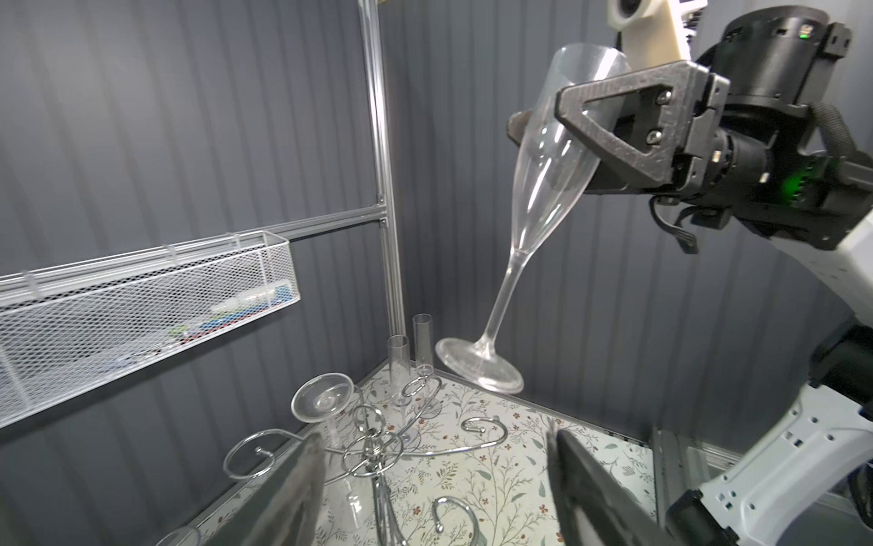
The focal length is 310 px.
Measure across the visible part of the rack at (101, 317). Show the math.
True span: about 16.1 cm
Edges: (111, 256), (155, 362)
Apparent span = sqrt((155 - 111)^2 + (362 - 256)^2) = 115 px
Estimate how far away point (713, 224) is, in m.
0.267
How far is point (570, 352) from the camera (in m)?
0.754
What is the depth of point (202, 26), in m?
0.501
